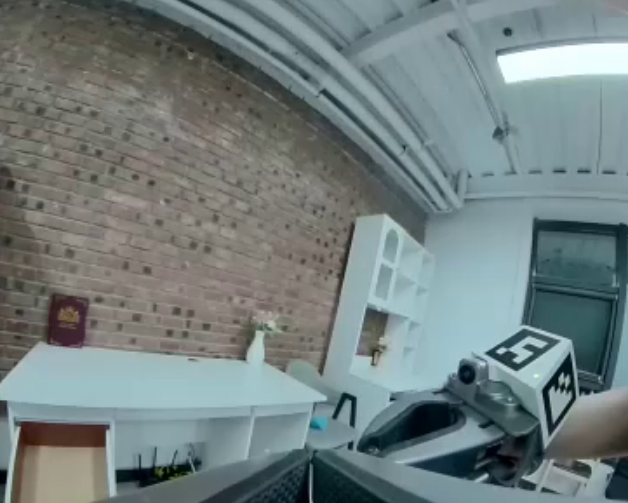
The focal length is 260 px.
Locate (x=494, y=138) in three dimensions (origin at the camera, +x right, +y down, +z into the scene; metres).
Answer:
(1.185, -0.816, 1.601)

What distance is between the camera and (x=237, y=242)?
1482mm

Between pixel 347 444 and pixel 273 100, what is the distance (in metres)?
2.210

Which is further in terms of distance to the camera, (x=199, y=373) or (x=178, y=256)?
(x=178, y=256)

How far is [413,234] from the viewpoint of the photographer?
2.831m

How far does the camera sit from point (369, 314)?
2155mm

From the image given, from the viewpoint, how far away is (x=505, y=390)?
0.553 ft

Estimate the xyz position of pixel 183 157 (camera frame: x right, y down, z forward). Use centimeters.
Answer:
(-65.3, -50.7, 129.8)

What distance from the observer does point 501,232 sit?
2417 mm

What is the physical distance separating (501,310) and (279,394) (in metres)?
2.248

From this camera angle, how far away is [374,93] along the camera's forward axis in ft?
5.417

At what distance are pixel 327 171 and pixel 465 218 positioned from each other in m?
1.691

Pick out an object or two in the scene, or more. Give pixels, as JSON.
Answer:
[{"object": "drawer", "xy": [60, 465]}]

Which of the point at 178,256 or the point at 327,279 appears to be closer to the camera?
the point at 178,256

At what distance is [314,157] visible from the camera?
1.901 m

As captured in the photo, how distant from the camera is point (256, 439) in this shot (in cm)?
103.7

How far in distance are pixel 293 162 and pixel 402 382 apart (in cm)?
171.8

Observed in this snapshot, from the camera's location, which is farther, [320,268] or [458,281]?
[458,281]
